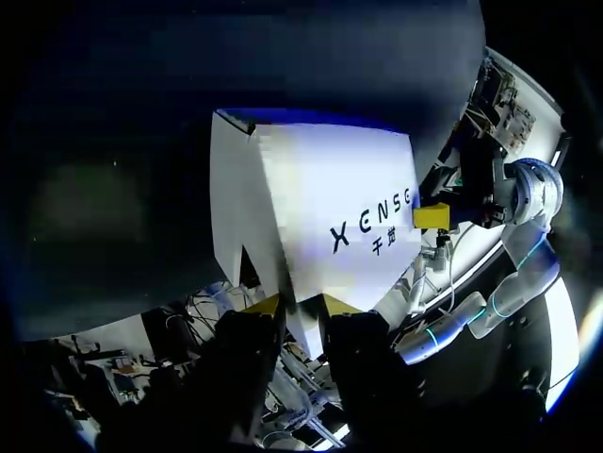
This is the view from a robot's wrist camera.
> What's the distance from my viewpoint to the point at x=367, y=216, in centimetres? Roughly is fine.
13 centimetres
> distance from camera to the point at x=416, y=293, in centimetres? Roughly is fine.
123 centimetres
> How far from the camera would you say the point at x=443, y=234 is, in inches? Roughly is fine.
48 inches
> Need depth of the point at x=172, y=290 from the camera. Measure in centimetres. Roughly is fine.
18 centimetres
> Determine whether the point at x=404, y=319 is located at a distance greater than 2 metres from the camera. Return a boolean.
true
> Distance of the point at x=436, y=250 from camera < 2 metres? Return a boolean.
true
